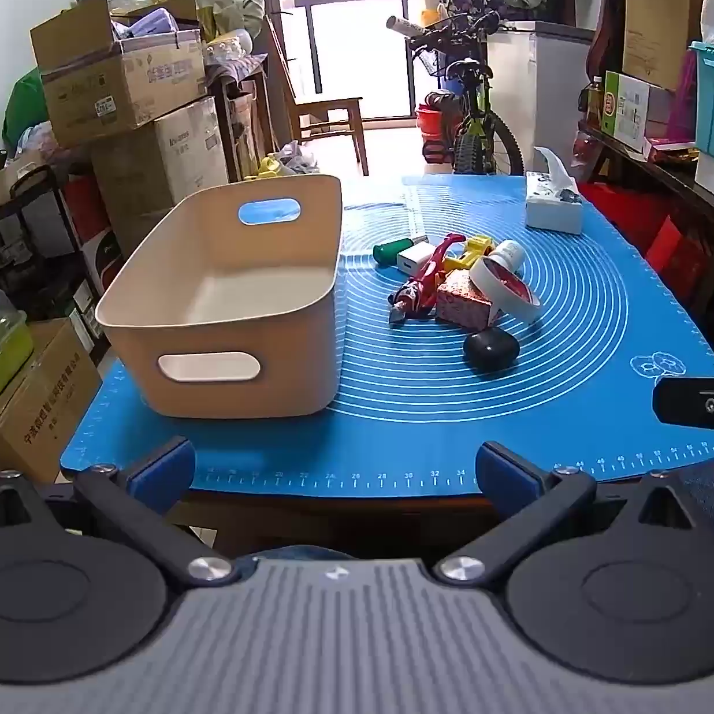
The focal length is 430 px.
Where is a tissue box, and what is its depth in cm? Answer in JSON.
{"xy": [554, 203], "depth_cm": 54.5}
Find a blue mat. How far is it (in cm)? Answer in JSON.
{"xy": [598, 368], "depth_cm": 35.5}
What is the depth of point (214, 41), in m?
1.447
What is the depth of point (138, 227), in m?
1.101
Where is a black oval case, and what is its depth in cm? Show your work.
Position in the image: (491, 352)
Endpoints: (484, 329), (498, 371)
Size in pixels = √((498 - 484)² + (371 - 329)²) = 44 px
Physical size ≈ 4.0 cm
Depth = focal length × physical size / size in pixels = 430 × 4.0 / 44 = 39.1 cm
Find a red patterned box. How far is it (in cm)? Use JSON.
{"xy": [465, 307], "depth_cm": 40.9}
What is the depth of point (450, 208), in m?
0.656
